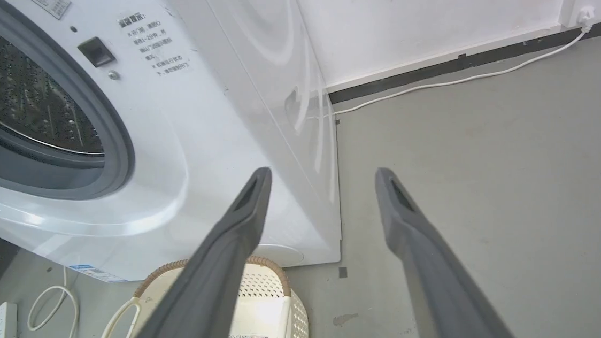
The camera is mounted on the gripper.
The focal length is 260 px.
- Which one is less deep in the scene, the spot at 554,84 or the spot at 334,316?
- The spot at 334,316 is nearer.
- Next, the distance between the spot at 531,311 and the spot at 419,58. In mm, please.
- Roughly 626 millimeters.
- What's the z-distance of the spot at 419,58 from the camera in mm?
- Looks like 703 millimeters.
- Which of the two, the spot at 372,58 or the spot at 531,311, is further from the camera?
- The spot at 372,58 is further away.
